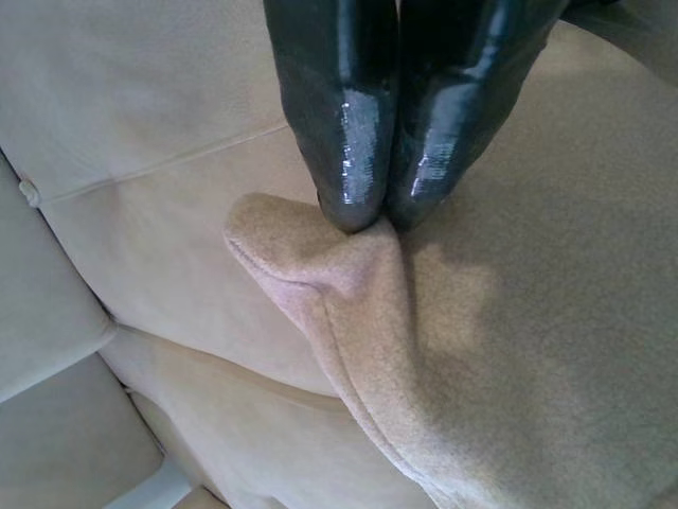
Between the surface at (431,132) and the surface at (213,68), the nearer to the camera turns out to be the surface at (431,132).
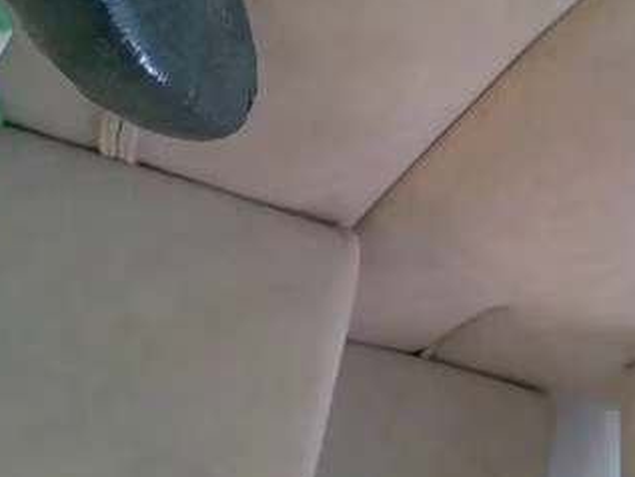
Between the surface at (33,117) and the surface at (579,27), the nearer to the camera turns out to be the surface at (579,27).
